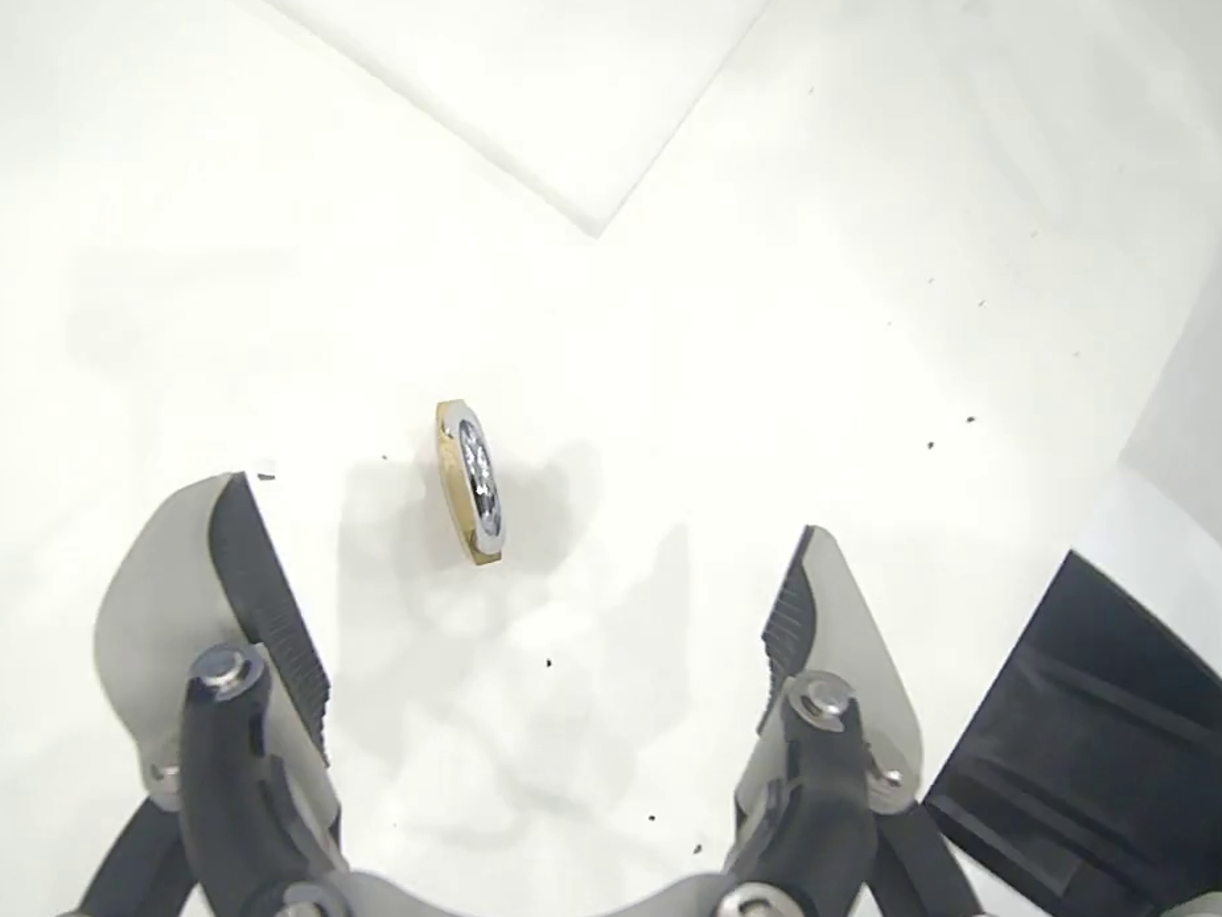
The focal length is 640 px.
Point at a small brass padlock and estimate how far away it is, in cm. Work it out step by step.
Position in the image: (472, 478)
Edges: (448, 401), (489, 563)
Size in pixels = √((489 - 448)² + (563 - 401)²) = 167 px
Real size ≈ 4.7 cm
Distance from the camera = focal length · real size / size in pixels = 640 · 4.7 / 167 = 18.0 cm
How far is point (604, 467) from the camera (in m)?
0.213
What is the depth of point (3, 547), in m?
0.181
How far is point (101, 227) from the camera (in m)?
0.182
